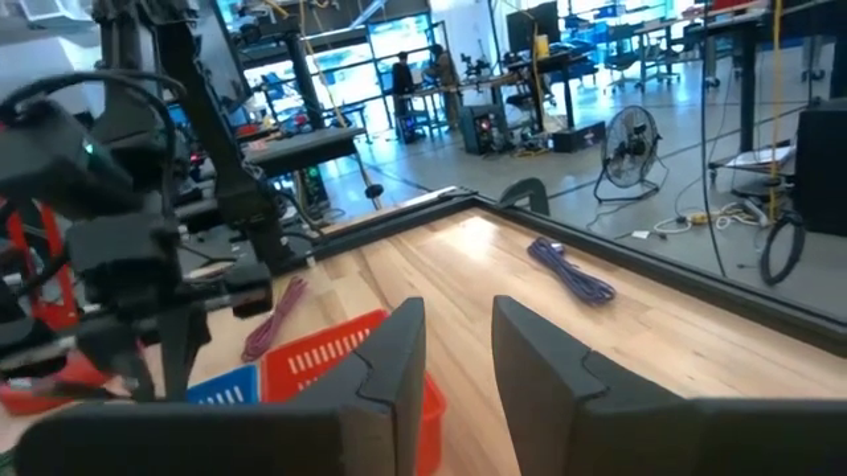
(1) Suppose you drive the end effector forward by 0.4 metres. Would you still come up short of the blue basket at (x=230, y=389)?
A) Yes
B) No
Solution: B
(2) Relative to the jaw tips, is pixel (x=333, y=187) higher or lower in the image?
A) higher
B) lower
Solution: A
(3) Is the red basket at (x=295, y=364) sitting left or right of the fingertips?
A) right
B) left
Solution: B
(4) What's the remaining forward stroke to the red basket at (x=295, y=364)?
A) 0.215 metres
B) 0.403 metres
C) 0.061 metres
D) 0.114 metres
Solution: A
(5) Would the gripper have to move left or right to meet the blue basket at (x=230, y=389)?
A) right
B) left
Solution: B
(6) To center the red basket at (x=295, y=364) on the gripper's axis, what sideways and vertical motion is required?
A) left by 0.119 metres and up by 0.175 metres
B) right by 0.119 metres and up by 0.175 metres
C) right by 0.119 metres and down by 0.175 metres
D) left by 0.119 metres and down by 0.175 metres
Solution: D
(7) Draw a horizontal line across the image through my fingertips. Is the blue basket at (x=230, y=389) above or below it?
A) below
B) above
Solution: A
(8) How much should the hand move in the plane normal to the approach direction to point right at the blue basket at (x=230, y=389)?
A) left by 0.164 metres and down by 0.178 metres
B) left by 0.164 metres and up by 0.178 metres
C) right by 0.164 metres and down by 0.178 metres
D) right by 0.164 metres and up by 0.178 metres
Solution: A
